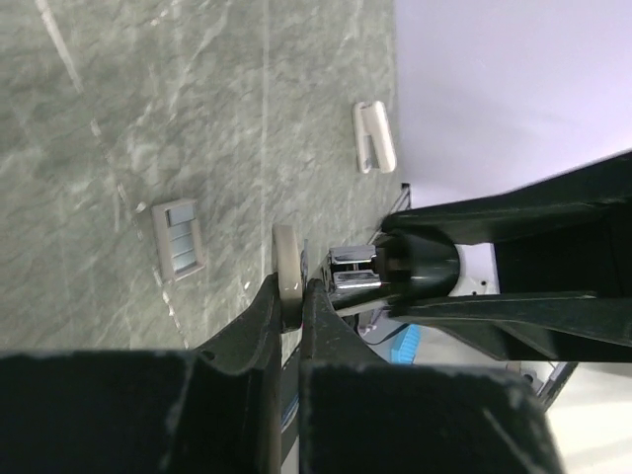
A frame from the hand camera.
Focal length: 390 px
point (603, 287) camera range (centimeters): 13.9
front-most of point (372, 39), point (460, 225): point (460, 225)
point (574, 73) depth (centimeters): 62.0
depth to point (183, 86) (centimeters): 27.8
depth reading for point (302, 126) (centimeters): 43.1
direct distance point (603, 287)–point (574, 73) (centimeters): 64.2
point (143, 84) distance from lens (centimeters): 24.9
